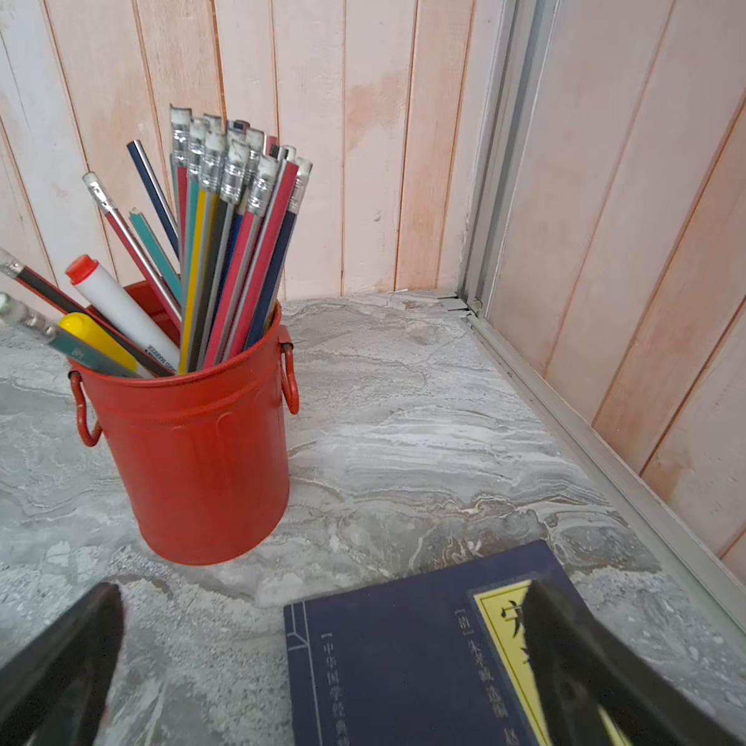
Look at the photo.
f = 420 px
> lateral/vertical alignment correction for the blue book located at column 409, row 666
(in centimeters)
3.4 cm to the right, 9.4 cm down
> Ignoring left-right and up-down, how far ahead of the fingers along the gripper's axis is the blue book located at column 409, row 666 (centimeters)?
around 4.1 cm
